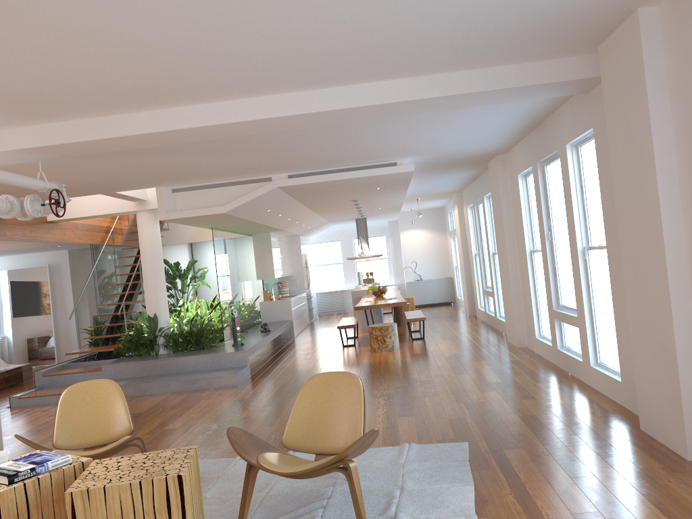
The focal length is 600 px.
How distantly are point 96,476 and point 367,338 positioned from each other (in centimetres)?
841

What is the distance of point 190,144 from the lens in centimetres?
567

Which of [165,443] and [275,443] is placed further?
[165,443]

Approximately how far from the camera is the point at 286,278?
15230 millimetres

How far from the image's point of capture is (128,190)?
840cm

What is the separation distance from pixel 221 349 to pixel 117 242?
4144mm

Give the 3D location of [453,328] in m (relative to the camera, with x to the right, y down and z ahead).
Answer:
(2.01, 1.30, 11.23)

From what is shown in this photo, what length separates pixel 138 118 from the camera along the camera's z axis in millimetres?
4745

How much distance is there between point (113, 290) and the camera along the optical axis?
37.4ft

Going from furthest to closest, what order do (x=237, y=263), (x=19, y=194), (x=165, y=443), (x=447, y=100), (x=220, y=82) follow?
(x=237, y=263) > (x=19, y=194) > (x=165, y=443) > (x=447, y=100) > (x=220, y=82)

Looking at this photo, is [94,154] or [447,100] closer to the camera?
[447,100]

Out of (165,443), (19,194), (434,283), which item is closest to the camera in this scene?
(165,443)

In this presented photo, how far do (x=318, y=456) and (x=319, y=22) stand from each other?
257 centimetres

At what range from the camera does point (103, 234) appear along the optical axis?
11.0m

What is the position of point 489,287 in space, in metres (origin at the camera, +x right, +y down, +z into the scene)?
(2.69, 0.52, 11.22)

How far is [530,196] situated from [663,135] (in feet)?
13.4

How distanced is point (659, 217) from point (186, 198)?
600 centimetres

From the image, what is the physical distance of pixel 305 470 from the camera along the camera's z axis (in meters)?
3.16

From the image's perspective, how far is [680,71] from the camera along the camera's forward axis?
3.52 metres

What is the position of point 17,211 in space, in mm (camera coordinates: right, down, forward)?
(-2907, -427, 5299)

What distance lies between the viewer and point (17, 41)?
320 centimetres

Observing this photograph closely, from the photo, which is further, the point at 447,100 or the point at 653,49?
the point at 447,100

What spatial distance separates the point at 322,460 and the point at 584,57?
11.5ft
